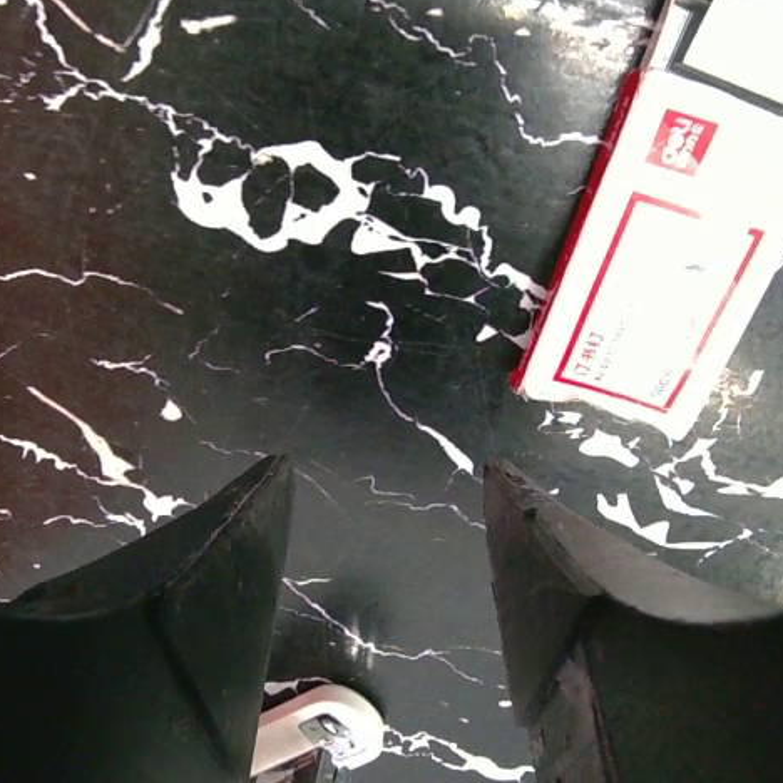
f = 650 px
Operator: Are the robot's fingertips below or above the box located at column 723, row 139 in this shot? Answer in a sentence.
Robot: In the shot, the robot's fingertips are below the box located at column 723, row 139.
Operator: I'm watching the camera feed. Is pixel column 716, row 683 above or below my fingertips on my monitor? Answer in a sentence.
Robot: In the frame, pixel column 716, row 683 is below the fingertips.
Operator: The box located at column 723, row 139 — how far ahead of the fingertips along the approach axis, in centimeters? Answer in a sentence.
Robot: Counting only the direction the gripper points, the box located at column 723, row 139 is ahead of the jaw tips by 3.0 cm.
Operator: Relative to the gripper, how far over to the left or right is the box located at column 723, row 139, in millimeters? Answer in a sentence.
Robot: Seen from the wrist camera, the box located at column 723, row 139 is offset from the fingertips by 62 mm to the right.
